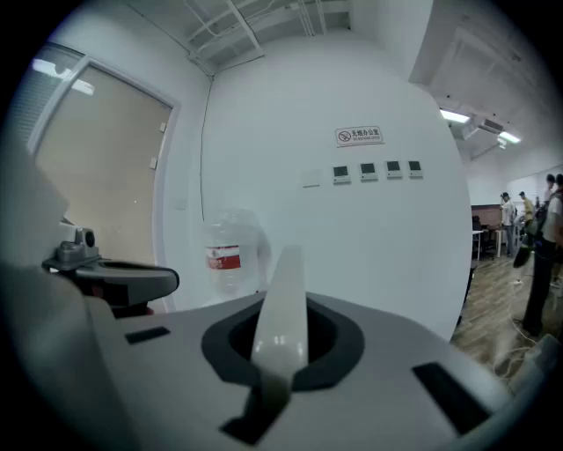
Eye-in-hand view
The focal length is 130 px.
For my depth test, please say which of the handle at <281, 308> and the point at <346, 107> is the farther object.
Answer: The point at <346, 107>.
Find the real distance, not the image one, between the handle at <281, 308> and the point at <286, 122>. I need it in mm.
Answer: 962mm.
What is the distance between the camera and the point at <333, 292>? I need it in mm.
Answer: 616mm.
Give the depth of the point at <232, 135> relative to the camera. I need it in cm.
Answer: 88.3cm.
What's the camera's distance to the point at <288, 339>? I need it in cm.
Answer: 5.0cm.
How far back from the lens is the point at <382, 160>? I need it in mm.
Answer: 554mm.
